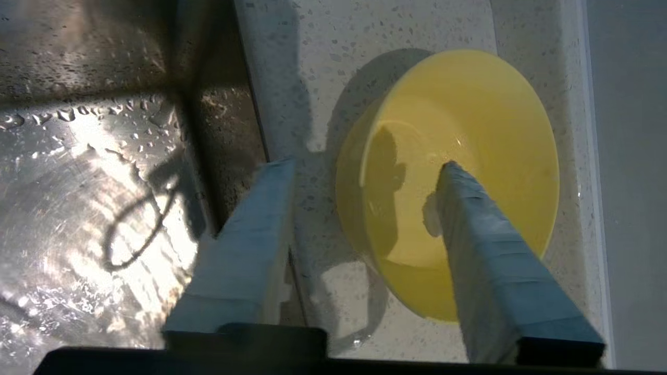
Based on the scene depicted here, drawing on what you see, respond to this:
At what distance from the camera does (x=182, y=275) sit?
36.6 centimetres

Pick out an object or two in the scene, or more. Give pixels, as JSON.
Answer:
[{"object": "yellow bowl", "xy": [484, 130]}]
